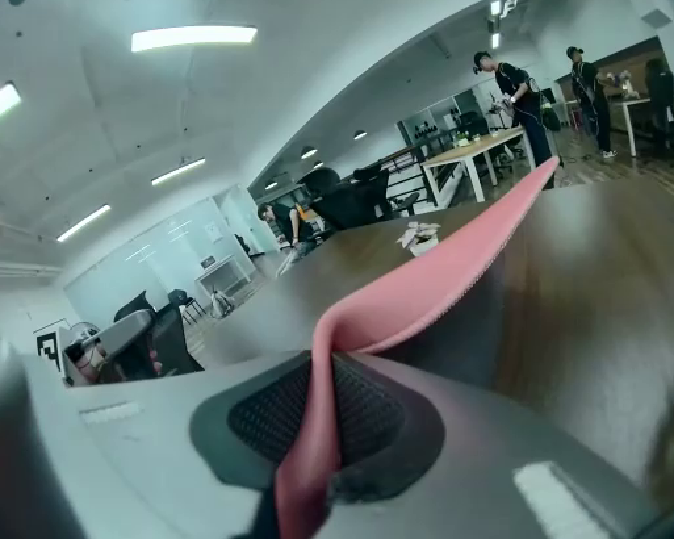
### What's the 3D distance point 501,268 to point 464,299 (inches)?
The distance of point 501,268 from point 464,299 is about 3.6 in.

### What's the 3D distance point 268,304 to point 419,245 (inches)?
The distance of point 268,304 from point 419,245 is about 19.8 in.

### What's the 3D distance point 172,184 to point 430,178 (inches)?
The distance of point 172,184 from point 430,178 is about 211.1 in.

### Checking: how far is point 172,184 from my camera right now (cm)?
The depth of point 172,184 is 356.4 cm.

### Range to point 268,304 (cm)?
In this image, the depth of point 268,304 is roughly 64.5 cm.

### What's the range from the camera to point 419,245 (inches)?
The camera sees point 419,245 at a depth of 15.9 in.

